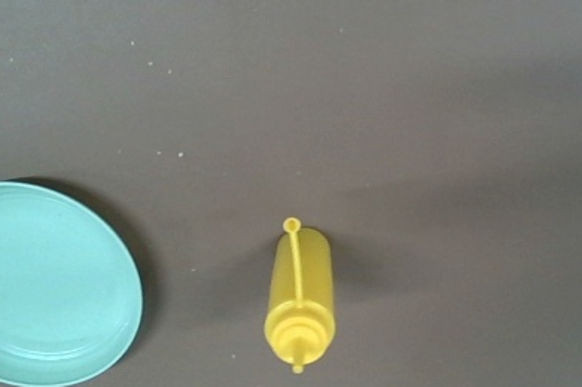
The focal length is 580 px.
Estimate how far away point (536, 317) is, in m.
0.555
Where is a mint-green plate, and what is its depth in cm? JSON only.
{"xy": [23, 285], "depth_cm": 51.5}
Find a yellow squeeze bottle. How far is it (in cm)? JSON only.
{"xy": [301, 319], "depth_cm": 37.8}
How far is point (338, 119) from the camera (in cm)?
48.2
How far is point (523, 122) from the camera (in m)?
0.489
